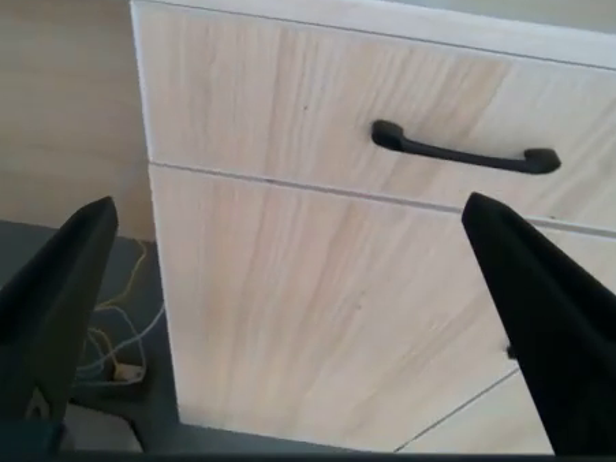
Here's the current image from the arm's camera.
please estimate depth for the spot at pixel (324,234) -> 43.6 centimetres
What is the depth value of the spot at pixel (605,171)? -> 37.2 centimetres
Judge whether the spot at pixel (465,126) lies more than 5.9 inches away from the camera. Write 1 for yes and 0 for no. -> 1
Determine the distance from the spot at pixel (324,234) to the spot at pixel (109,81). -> 58.5 centimetres
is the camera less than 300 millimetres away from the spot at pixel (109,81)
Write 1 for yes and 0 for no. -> 0
